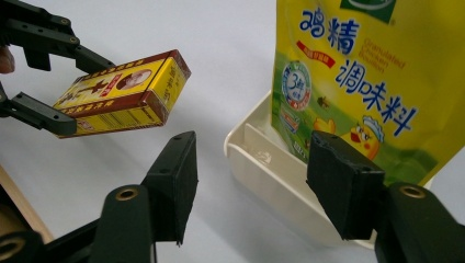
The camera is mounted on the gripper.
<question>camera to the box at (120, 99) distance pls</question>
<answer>164 millimeters</answer>
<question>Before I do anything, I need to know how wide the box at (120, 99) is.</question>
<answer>91 millimeters</answer>
